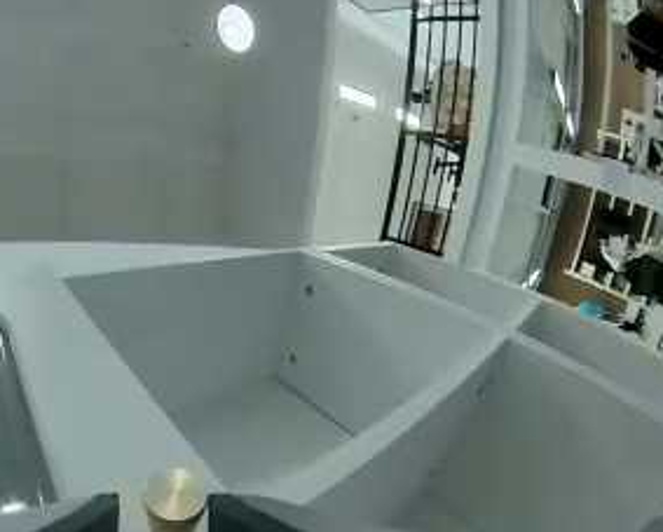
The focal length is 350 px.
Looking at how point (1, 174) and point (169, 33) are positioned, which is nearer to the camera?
point (1, 174)

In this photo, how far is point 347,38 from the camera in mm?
4938

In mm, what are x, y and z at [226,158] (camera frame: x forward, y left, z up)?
(4778, 1353, 1524)

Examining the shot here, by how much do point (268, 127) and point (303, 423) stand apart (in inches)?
190.80

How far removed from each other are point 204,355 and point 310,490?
1.261ft

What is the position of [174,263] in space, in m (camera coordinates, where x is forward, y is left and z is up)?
(0.408, 0.187, 0.007)

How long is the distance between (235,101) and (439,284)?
4711 millimetres

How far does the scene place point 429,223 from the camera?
458.6cm

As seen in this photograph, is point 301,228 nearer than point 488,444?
No

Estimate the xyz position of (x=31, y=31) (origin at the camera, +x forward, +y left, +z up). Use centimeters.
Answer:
(252.0, 272.0, 267.1)

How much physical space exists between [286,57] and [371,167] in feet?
6.77

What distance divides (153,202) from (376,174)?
11.431ft

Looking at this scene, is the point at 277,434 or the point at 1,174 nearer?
the point at 277,434

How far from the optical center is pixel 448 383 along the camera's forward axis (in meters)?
0.29

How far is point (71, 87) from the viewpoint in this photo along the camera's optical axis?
118.42 inches

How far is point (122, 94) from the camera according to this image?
3.48 meters

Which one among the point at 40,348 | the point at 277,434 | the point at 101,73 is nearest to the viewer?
the point at 40,348

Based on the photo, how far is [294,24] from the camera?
450.6 cm

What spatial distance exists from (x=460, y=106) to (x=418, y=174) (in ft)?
3.31

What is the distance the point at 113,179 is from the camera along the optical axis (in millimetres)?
3655

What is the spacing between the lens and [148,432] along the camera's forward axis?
12.8 cm

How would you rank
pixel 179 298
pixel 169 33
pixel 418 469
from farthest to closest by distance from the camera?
pixel 169 33, pixel 179 298, pixel 418 469

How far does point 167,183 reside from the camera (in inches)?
166.16
